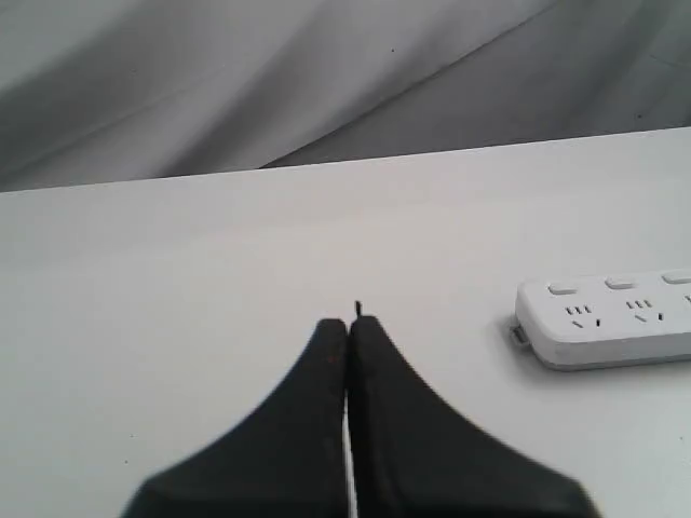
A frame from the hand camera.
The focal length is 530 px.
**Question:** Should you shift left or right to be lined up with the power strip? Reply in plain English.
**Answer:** Pretty sure it's right.

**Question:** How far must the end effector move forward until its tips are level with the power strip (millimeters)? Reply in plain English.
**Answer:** The power strip: 197 mm.

